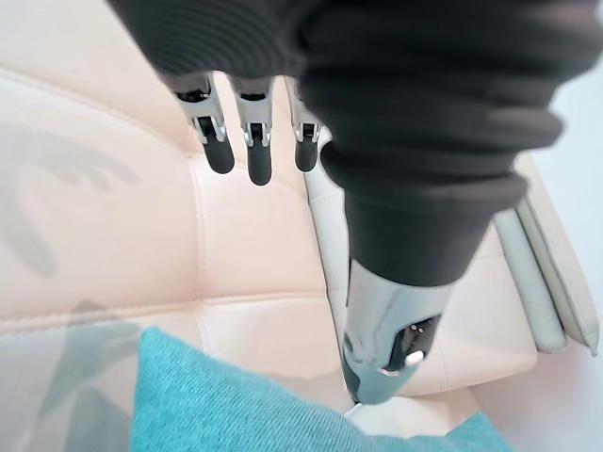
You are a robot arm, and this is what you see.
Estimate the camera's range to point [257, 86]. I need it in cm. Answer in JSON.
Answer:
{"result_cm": 12.3}
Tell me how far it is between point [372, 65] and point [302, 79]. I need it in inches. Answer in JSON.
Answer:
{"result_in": 0.6}
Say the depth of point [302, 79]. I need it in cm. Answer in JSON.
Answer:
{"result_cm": 5.5}
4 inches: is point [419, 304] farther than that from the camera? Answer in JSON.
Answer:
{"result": false}
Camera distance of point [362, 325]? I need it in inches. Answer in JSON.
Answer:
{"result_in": 2.9}
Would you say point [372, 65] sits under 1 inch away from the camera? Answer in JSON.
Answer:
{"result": false}
